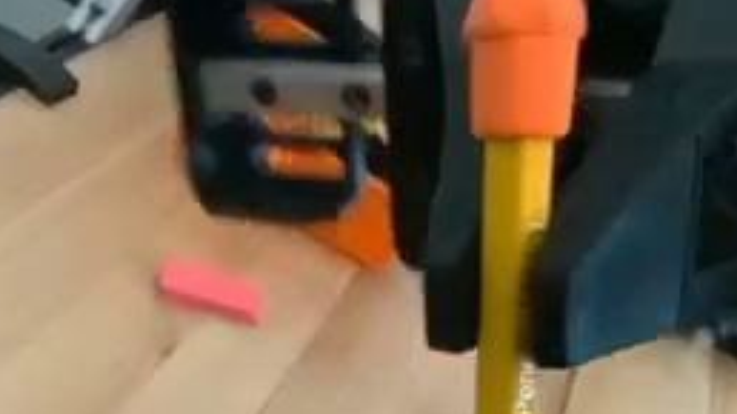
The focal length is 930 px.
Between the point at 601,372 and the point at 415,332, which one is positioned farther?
the point at 601,372

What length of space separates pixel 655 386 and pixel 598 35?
0.437 m

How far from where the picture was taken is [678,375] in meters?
0.581

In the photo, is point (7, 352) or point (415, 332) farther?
point (415, 332)

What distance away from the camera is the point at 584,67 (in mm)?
174

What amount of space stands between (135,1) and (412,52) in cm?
45.6

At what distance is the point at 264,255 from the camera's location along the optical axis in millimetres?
485

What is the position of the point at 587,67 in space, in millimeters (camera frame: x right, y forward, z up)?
(40, 172, 25)

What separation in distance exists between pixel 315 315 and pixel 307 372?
0.129 feet

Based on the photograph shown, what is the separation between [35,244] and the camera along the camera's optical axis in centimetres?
42.1

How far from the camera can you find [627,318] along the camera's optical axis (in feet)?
0.344

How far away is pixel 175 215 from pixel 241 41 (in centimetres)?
29.3

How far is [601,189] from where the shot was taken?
106 millimetres

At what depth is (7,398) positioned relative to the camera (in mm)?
354

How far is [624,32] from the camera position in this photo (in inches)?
6.63

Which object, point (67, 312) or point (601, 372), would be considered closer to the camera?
point (67, 312)

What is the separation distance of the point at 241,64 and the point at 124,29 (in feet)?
1.354

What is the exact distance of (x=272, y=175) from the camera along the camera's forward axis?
0.203 metres

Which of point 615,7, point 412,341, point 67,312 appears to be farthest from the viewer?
point 412,341

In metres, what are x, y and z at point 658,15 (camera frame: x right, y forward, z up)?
(0.051, 0.165, 0.033)

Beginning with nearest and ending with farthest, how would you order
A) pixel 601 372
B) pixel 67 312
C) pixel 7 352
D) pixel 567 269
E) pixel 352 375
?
pixel 567 269, pixel 7 352, pixel 67 312, pixel 352 375, pixel 601 372

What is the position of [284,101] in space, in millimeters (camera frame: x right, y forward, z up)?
(-16, 190, 20)

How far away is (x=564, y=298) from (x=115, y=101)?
463 mm
